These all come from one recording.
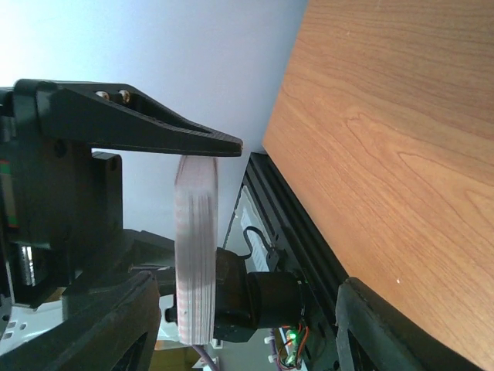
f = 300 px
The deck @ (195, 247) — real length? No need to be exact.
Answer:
72 millimeters.
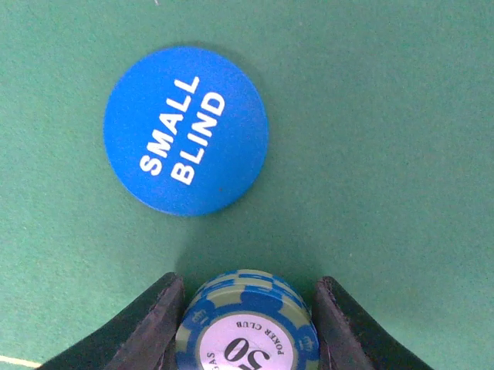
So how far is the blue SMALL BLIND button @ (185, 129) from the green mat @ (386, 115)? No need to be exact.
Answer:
59 millimeters.
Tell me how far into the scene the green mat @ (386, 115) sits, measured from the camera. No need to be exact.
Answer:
89 millimeters.
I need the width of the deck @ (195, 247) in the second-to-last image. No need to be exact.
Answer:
13 millimeters.
